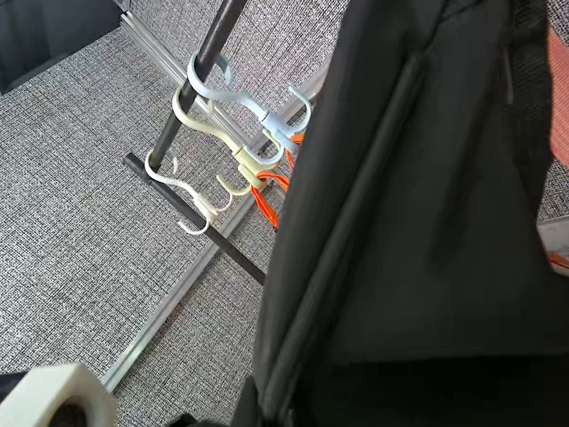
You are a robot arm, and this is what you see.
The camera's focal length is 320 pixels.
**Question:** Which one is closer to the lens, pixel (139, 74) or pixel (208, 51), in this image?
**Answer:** pixel (208, 51)

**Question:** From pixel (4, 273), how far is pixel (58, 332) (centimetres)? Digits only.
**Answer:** 14.6

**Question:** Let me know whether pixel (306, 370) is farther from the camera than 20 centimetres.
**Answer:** no

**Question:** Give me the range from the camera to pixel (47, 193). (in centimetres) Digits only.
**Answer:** 66.8

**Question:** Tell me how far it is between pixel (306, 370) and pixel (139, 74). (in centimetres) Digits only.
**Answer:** 92.8

